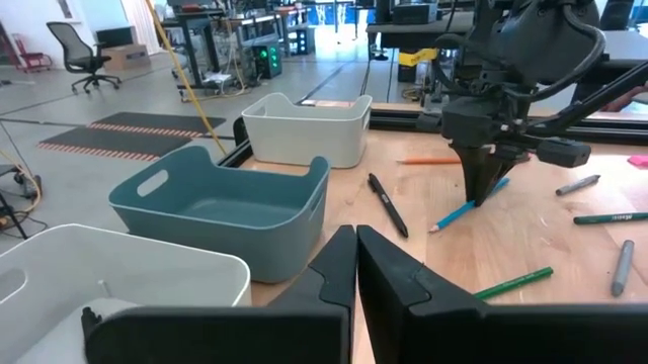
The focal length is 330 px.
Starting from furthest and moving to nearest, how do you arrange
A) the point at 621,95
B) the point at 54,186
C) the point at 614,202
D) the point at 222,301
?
the point at 54,186 → the point at 621,95 → the point at 614,202 → the point at 222,301

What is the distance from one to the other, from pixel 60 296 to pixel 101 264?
39 millimetres

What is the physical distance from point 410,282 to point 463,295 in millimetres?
10

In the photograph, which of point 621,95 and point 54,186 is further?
point 54,186

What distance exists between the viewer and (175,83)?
4886 mm

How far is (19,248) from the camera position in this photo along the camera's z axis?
0.800 ft

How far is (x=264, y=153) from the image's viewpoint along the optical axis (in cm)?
53.3

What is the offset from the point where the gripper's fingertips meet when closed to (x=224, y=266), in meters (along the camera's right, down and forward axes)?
(-0.082, 0.038, 0.120)

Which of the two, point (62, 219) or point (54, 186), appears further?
point (54, 186)

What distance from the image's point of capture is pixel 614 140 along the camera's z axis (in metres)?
0.528

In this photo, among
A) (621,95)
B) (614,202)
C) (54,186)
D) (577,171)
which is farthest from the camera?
(54,186)

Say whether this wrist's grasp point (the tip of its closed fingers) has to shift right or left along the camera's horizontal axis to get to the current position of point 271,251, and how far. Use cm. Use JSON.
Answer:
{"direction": "left", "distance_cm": 5.6}

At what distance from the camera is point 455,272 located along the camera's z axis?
0.311m

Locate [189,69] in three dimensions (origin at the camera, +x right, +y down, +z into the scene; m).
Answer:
(-1.812, -1.539, 4.320)

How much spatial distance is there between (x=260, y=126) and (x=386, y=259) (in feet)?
1.490

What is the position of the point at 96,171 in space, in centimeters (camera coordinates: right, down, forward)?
(-175.3, -10.5, 247.6)

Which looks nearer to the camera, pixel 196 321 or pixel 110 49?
pixel 196 321

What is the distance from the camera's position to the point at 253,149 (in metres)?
0.536

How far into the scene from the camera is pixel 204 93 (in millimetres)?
4235

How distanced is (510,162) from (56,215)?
2469 mm

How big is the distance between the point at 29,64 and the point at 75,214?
16.832 ft

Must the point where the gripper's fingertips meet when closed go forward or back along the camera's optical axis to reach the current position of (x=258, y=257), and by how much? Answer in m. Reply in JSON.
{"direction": "forward", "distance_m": 0.168}

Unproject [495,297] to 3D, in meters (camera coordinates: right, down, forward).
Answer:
(0.147, 0.098, 0.283)

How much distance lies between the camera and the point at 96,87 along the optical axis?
195.66 inches

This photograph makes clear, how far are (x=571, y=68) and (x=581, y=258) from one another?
18.2cm

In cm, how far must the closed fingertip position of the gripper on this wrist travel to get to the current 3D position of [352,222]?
28.0

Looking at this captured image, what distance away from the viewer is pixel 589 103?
0.516 metres
